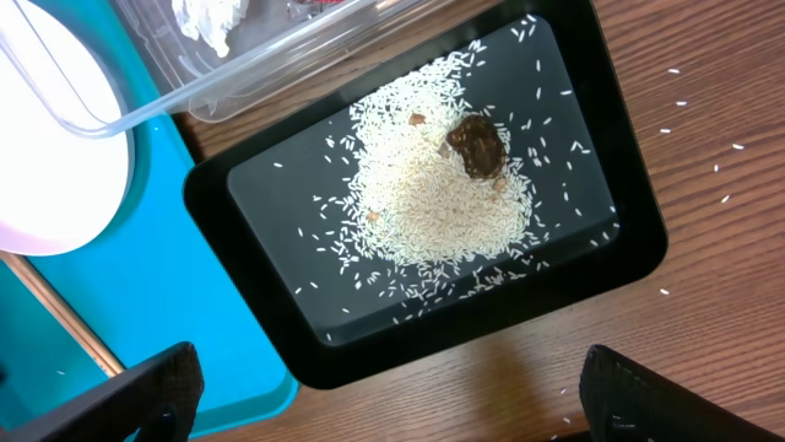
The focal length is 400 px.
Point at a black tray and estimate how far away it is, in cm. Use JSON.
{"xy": [249, 203], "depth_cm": 29.9}
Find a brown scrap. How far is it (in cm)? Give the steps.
Position in the image: (475, 141)
Opposite edges: (464, 158), (498, 136)
Size in pixels = √((498 − 464)² + (158 − 136)²) = 40 px
Physical size ≈ 2.6 cm
Depth = focal length × physical size / size in pixels = 400 × 2.6 / 40 = 26.0 cm
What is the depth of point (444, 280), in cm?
30.3
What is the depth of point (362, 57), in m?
0.26
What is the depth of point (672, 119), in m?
0.26
